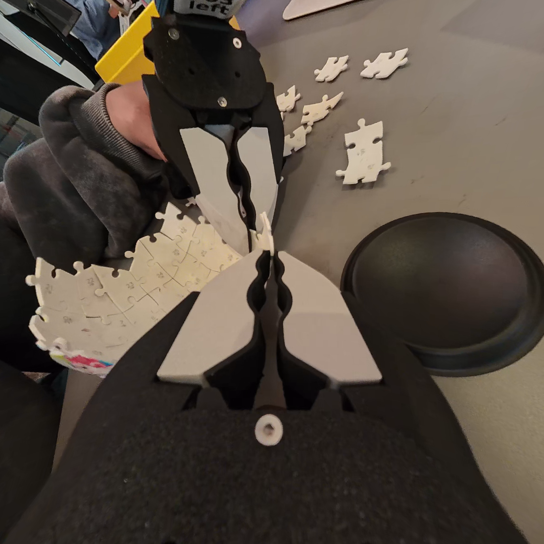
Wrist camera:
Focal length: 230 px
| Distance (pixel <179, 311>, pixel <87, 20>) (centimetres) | 233.6 |
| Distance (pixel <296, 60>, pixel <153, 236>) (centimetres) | 28.0 |
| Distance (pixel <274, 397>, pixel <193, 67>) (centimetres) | 21.3 |
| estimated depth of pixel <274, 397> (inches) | 5.7 |
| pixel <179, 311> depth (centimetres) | 8.4 |
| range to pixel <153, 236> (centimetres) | 19.5 |
